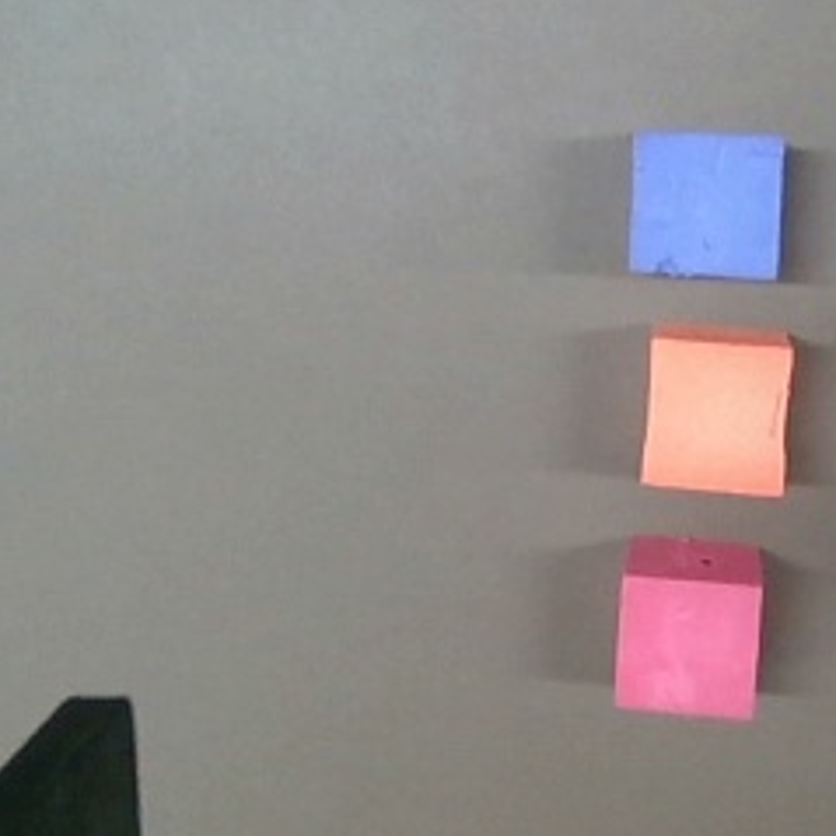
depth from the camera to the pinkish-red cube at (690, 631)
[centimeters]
Depth: 57.8cm.

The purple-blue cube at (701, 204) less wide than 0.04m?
no

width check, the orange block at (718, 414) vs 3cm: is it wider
yes

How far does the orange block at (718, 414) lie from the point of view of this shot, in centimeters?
Looks like 57.1cm.

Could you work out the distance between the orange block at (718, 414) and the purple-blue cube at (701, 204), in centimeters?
Around 8.9cm.

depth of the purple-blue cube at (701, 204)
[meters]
The depth is 0.561m.

